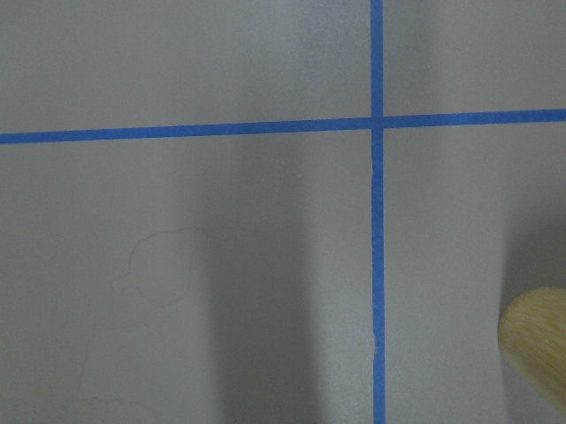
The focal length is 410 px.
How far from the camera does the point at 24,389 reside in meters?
0.400

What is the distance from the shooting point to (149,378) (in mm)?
382

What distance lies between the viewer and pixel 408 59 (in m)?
0.341

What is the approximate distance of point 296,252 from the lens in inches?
14.14

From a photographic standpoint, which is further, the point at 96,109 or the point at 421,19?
the point at 96,109

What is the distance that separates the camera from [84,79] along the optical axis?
38.2 cm

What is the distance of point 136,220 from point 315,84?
203 millimetres

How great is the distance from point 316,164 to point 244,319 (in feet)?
0.499

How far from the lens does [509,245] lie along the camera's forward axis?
33.4 centimetres

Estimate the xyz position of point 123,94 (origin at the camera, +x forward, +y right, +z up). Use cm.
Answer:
(37.7, -14.8, 10.8)

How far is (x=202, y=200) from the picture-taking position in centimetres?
37.0

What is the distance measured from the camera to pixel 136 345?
0.383 meters

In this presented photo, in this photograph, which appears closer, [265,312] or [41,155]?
[265,312]

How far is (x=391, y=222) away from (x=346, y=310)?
86mm

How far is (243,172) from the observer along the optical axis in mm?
364

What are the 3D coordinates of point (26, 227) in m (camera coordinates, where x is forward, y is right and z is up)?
(0.395, -0.250, -0.016)

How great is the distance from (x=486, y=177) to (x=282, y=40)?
20.8cm

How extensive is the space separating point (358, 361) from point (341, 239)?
4.20 inches

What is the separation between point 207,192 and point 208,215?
2.2 centimetres

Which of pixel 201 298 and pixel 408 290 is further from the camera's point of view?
pixel 201 298

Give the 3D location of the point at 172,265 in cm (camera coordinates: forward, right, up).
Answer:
(37.5, -10.2, -5.0)
